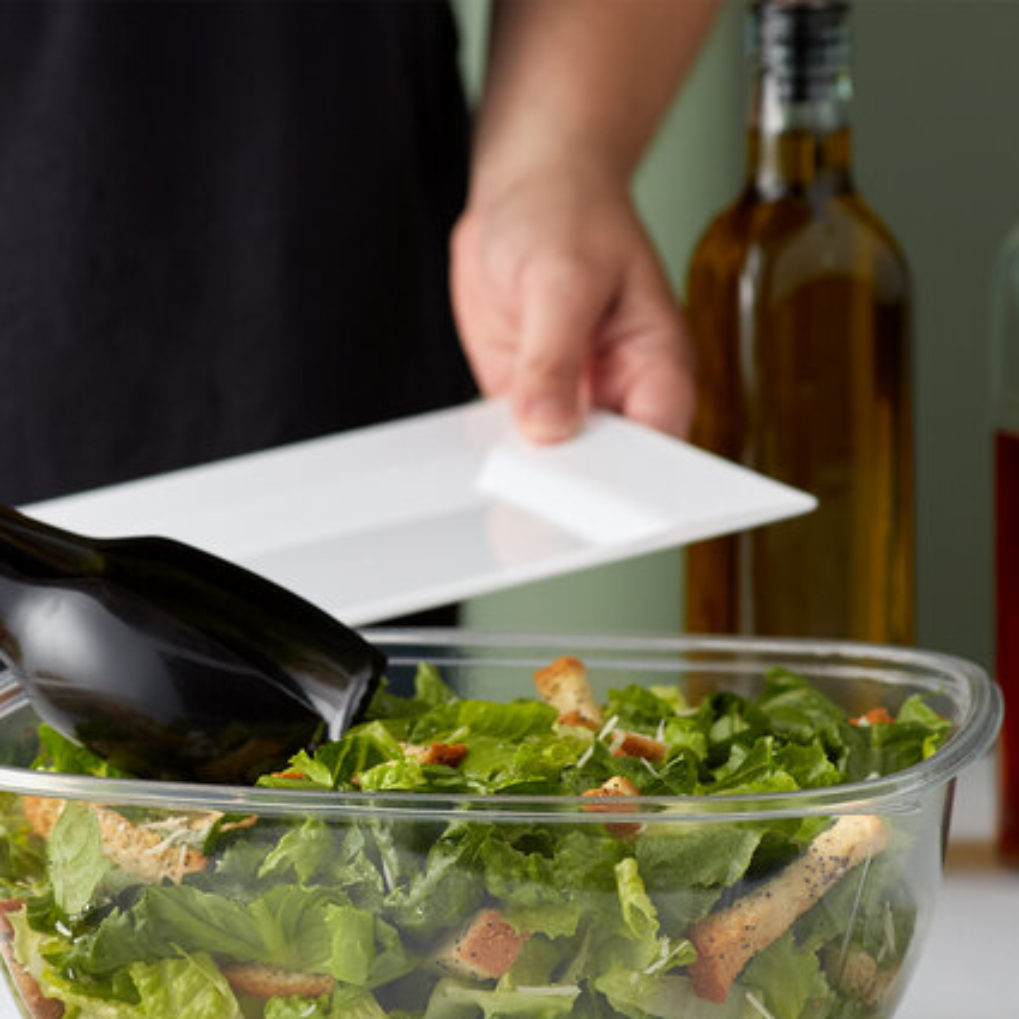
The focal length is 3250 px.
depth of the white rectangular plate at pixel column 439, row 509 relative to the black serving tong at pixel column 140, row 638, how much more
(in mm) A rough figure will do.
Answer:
Roughly 180mm
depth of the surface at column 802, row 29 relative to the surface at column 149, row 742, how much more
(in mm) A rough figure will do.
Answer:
Roughly 255mm
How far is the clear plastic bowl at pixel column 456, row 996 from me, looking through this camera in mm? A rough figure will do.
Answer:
Roughly 821mm
